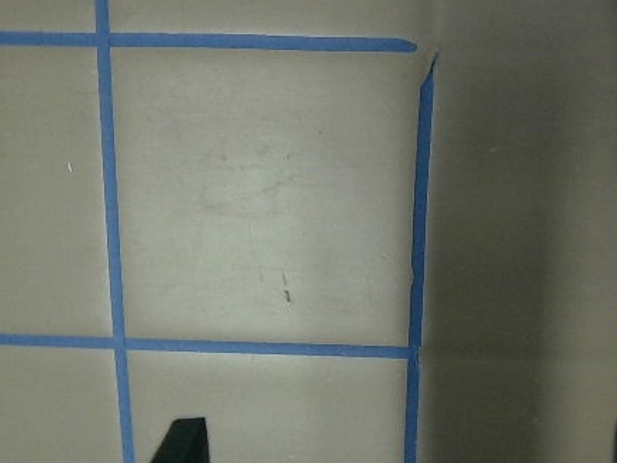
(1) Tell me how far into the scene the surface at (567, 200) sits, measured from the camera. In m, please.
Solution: 0.49m, roughly.
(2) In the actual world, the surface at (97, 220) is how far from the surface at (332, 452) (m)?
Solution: Roughly 0.27m.
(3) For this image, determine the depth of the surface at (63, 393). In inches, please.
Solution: 23in or so.
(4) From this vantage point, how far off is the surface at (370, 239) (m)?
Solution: Depth: 0.51m.
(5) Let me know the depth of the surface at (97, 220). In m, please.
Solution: Approximately 0.53m.
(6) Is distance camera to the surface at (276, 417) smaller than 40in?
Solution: Yes
